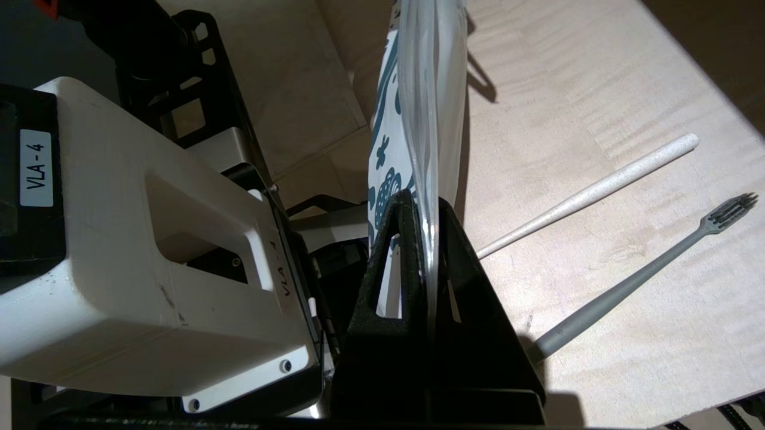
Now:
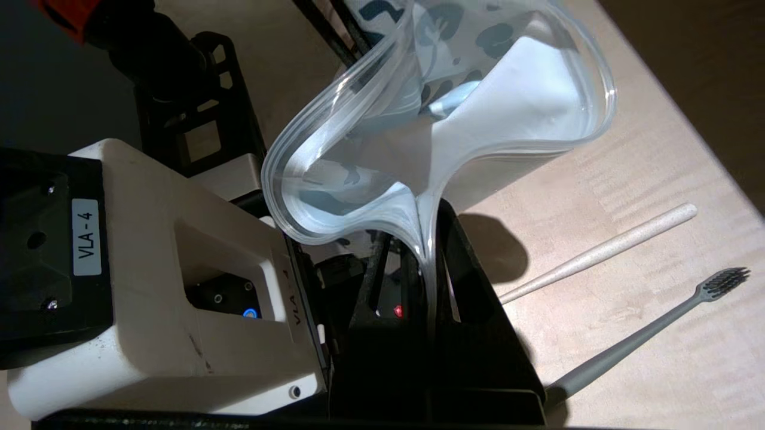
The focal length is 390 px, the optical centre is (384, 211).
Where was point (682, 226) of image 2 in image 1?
[683, 158]
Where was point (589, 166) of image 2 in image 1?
[583, 104]
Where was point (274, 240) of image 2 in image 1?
[261, 211]
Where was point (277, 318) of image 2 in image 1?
[264, 286]
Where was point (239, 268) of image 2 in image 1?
[224, 238]
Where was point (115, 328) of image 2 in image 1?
[68, 262]
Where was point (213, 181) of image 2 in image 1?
[198, 157]
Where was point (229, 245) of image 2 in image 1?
[209, 208]
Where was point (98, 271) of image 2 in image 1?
[49, 203]
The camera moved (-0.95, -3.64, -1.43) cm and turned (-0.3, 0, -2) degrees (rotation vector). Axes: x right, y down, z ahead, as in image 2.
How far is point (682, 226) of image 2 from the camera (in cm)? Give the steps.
Match in image 1: (683, 158)
Lens distortion: small
Corrected for the turn = (683, 158) rotated by (0.3, 0, 2) degrees = (685, 166)
Disparity in y = 166 − 226 = -60 px
Pixels from centre = 166 − 211 = -45 px
Depth = (focal length × move down − pixels from centre × move ahead) ÷ disparity = (390 × (-3.64) − (-45) × (-1.43)) ÷ (-60) = (-1419.6 − 64.35) ÷ (-60) = -1483.95 ÷ (-60) = 24.7 cm
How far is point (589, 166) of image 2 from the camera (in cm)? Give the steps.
Match in image 1: (583, 104)
Lens distortion: small
Corrected for the turn = (583, 104) rotated by (0.3, 0, 2) degrees = (587, 109)
Disparity in y = 109 − 166 = -57 px
Pixels from centre = 109 − 211 = -102 px
Depth = (focal length × move down − pixels from centre × move ahead) ÷ disparity = (390 × (-3.64) − (-102) × (-1.43)) ÷ (-57) = (-1419.6 − 145.86) ÷ (-57) = -1565.46 ÷ (-57) = 27.5 cm
